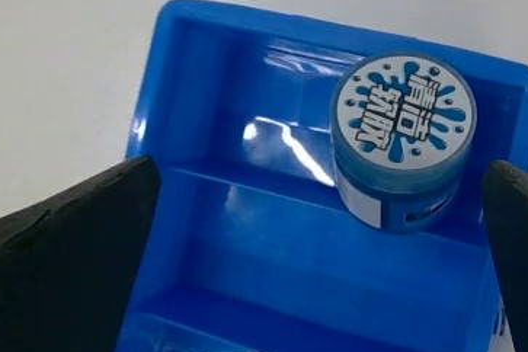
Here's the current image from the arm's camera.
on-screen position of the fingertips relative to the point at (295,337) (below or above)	Above.
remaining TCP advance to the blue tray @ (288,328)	0.03 meters.
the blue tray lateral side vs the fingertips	Left.
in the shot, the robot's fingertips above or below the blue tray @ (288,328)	Above.
